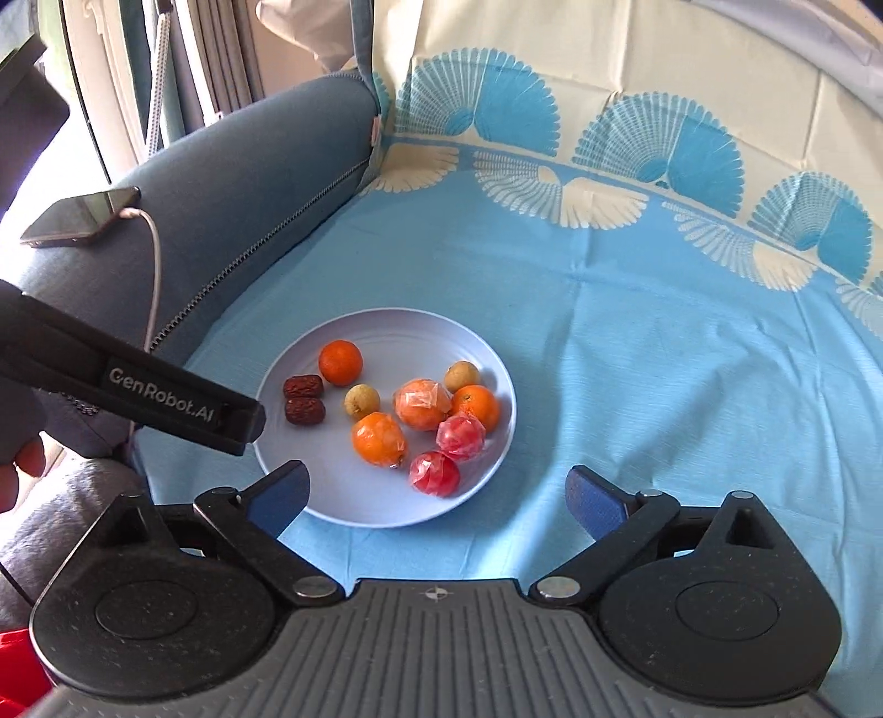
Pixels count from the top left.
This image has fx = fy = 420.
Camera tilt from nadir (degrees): 41°
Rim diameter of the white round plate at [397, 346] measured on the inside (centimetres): 18 centimeters
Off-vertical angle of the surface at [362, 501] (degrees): 83°
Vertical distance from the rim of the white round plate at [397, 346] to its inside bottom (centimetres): 2 centimeters
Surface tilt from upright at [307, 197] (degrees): 5°
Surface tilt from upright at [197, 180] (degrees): 46°
